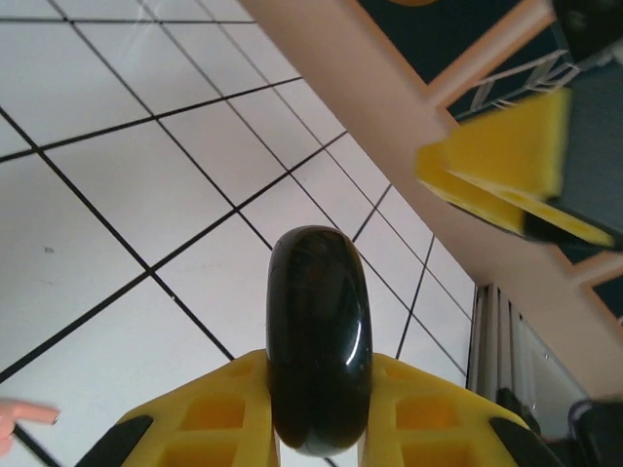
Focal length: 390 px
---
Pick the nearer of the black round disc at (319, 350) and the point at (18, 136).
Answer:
The nearer one is the black round disc at (319, 350).
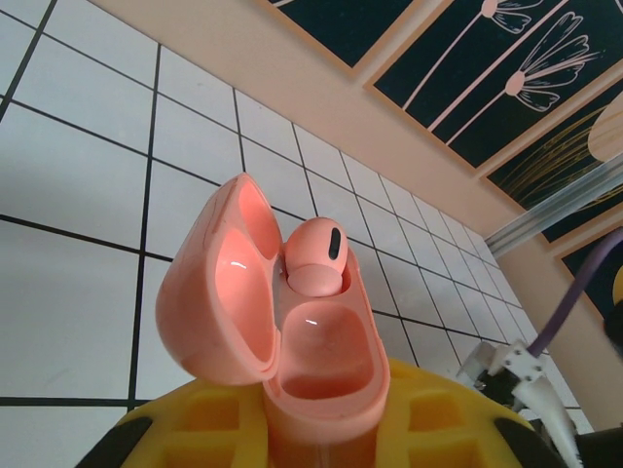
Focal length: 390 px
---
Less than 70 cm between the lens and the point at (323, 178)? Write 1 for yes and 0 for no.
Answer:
1
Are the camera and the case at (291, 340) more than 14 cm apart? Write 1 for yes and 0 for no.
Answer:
0
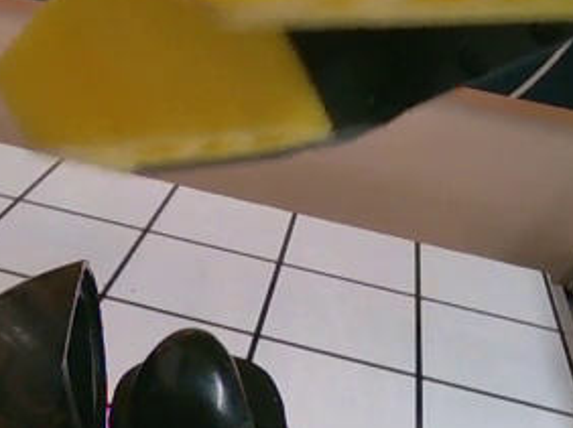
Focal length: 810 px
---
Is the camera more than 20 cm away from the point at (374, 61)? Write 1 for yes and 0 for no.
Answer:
0
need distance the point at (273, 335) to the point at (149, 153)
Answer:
approx 36.9 cm
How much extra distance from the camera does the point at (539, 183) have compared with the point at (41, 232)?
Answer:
The point at (539, 183) sits 14.6 cm further back.
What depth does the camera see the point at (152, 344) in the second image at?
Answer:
23.3 cm.
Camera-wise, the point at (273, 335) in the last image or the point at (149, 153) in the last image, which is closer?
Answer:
It's the point at (149, 153) in the last image.
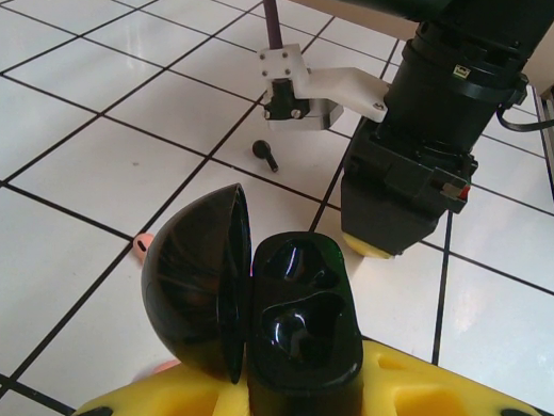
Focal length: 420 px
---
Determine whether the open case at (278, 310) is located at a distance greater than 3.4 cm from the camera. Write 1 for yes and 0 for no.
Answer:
1
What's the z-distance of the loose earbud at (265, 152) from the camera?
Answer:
34.9 cm.
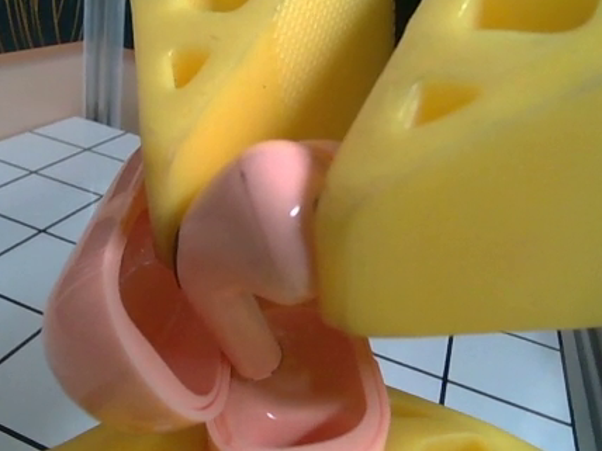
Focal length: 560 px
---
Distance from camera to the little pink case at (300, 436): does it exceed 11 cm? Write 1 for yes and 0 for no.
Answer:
0
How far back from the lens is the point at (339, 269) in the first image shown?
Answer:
Depth: 7.2 cm.
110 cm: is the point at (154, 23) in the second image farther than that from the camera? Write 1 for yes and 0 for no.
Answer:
0
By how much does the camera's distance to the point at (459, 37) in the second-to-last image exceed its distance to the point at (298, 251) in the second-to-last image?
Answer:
Depth difference is 9.3 cm.
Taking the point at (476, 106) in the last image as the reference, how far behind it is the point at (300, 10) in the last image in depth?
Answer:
My estimate is 2.0 cm.
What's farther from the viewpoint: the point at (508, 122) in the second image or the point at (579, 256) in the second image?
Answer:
I think the point at (579, 256) in the second image.
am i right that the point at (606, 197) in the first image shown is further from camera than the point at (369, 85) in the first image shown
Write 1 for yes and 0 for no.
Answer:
0
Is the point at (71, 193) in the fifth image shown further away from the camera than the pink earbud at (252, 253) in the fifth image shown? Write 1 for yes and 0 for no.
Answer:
1
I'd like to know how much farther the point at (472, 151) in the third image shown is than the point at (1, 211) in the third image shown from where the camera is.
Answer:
The point at (472, 151) in the third image shown is farther by 13.1 cm.
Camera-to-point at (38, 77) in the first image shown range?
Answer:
The point at (38, 77) in the first image shown sits about 26.0 cm away.
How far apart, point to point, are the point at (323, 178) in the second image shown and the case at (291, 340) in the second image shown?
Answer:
They're about 46.5 cm apart.
